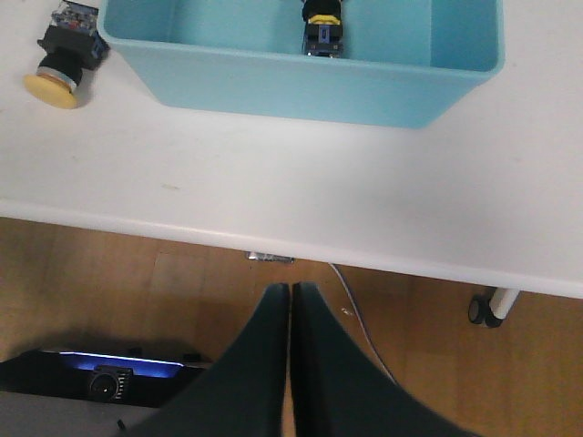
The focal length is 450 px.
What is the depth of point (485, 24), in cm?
28.1
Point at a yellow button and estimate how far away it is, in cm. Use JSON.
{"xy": [51, 91], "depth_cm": 32.5}
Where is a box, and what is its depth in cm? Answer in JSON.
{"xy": [213, 55], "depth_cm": 26.0}
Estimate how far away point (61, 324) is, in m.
1.012
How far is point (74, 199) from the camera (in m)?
0.334
